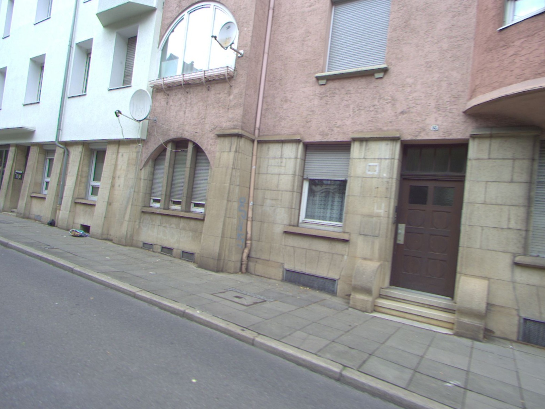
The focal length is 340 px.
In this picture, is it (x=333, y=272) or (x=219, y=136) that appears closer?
(x=333, y=272)

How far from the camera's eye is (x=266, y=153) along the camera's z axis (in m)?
8.14

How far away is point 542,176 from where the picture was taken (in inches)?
211

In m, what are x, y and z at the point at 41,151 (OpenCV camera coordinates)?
(-8.97, -1.98, 13.54)

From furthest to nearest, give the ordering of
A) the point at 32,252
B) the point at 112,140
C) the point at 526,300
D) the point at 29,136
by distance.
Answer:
1. the point at 29,136
2. the point at 112,140
3. the point at 32,252
4. the point at 526,300

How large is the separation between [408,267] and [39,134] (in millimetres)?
13751

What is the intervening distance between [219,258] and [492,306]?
537 centimetres

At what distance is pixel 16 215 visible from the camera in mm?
13532

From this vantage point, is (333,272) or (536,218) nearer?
(536,218)

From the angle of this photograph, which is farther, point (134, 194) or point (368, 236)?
point (134, 194)

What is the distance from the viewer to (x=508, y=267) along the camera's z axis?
5267 millimetres

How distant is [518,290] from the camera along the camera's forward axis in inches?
203

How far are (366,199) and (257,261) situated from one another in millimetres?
2916

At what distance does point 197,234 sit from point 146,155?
2970mm

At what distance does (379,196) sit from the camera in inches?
257

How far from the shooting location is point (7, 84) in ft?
49.9

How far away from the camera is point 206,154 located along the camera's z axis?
337 inches

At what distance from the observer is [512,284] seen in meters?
5.20

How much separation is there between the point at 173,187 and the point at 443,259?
6907 mm

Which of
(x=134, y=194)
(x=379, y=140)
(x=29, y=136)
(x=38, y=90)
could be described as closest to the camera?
(x=379, y=140)

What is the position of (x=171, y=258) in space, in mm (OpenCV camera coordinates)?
(-2549, 1321, 8606)

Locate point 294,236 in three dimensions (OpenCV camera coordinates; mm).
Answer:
(490, 697, 7521)

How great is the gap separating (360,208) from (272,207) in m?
2.15
